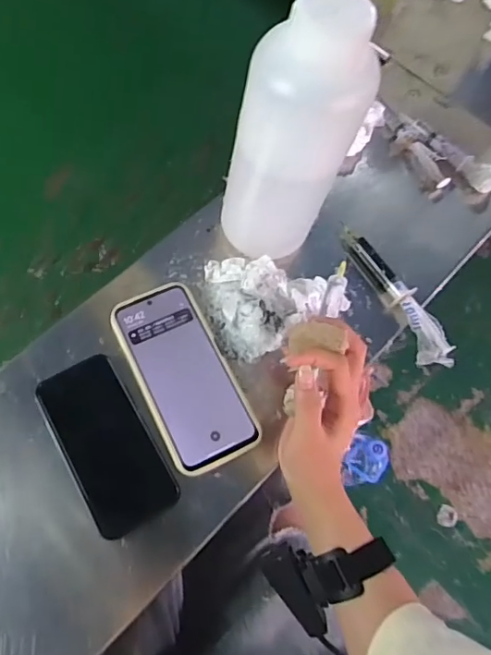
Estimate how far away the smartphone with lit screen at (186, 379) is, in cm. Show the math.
Edges: (145, 293), (224, 464)
Actual size across the view ~ 17.3 cm
Size in the image = sqrt((224 - 145)**2 + (464 - 293)**2) = 188 px
Focal length ~ 520 px
Distance from the camera = focal length * actual size / size in the image = 520 * 17.3 / 188 = 47.9 cm
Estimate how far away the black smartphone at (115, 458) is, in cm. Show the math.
Edges: (67, 368), (146, 523)
Actual size across the view ~ 15.0 cm
Size in the image = sqrt((146 - 67)**2 + (523 - 368)**2) = 174 px
Distance from the camera = focal length * actual size / size in the image = 520 * 15.0 / 174 = 44.8 cm
